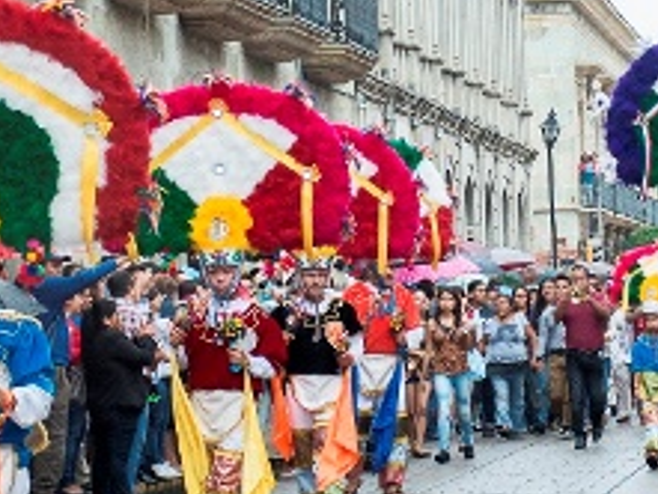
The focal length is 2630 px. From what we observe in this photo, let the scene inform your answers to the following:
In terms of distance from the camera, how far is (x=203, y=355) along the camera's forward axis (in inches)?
580

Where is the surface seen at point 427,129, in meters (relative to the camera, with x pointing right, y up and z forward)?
(1.79, 2.14, 47.93)

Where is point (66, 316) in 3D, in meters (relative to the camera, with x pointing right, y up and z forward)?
(-1.79, -0.48, 18.19)

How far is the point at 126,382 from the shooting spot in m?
18.6

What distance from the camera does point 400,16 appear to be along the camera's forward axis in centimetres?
4587

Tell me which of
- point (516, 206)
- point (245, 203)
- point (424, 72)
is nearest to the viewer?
point (245, 203)

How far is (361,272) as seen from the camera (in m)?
21.5

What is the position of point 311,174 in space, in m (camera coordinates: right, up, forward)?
(-0.11, 0.47, 17.14)

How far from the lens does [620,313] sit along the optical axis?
31.9 meters

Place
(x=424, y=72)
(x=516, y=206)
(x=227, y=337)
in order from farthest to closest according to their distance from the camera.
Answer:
(x=516, y=206) > (x=424, y=72) > (x=227, y=337)

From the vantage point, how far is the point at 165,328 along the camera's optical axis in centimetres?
1883

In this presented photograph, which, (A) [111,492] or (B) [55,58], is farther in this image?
(A) [111,492]

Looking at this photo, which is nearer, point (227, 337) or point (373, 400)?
point (227, 337)

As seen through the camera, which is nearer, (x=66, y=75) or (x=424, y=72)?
(x=66, y=75)

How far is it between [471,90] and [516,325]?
24.7 meters

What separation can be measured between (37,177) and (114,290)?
8000 millimetres

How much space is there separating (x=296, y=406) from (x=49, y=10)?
6.36 metres

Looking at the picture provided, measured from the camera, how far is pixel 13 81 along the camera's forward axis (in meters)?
11.1

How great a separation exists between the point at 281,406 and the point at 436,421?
463 inches

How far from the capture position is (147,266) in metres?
19.4

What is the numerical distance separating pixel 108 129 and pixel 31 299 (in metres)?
5.62

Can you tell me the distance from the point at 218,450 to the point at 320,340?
110 inches

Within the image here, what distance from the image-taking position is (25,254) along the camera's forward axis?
11.6m
